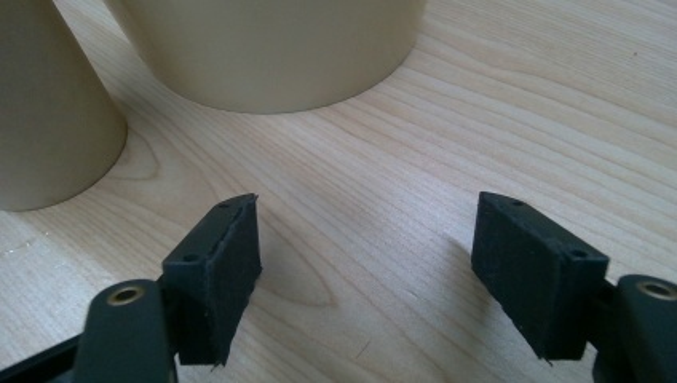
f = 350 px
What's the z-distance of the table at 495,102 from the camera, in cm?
13.9
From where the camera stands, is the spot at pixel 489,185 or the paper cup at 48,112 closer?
paper cup at 48,112
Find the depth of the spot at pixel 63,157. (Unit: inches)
4.2
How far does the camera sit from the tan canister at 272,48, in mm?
112
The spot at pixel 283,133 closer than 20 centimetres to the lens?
Yes
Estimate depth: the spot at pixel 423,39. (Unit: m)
0.160
